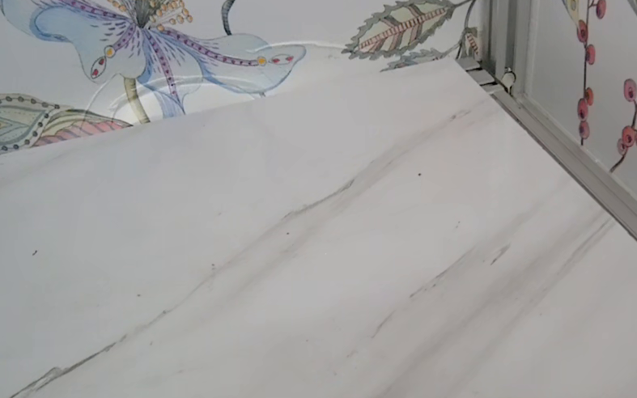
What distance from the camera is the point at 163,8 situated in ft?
1.508

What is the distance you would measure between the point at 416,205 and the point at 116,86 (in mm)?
280

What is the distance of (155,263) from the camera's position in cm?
31.4

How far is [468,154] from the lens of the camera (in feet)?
1.134

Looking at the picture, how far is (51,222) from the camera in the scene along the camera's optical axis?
35.9cm

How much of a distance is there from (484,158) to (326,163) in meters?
0.103

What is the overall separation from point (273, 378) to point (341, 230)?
0.095 metres

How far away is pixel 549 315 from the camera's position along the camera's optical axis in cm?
23.4

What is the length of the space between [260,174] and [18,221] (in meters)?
0.142

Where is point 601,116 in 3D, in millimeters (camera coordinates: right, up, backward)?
(212, 59, -379)

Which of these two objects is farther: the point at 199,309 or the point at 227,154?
the point at 227,154

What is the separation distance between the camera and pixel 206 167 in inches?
15.07

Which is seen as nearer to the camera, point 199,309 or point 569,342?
point 569,342

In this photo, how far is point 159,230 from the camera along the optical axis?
13.23 inches

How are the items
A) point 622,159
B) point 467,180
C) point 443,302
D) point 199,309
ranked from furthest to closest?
point 622,159, point 467,180, point 199,309, point 443,302

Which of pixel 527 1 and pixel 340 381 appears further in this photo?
pixel 527 1

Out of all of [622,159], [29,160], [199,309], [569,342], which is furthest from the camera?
[29,160]

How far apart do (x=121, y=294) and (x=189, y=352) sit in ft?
0.194

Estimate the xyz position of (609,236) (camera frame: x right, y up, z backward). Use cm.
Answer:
(15.6, -1.8, -26.5)

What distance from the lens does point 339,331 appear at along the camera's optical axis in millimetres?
251

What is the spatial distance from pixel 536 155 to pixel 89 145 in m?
0.312

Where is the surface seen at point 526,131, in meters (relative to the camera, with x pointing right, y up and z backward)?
(0.143, 0.044, -0.356)

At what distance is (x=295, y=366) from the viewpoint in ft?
0.790
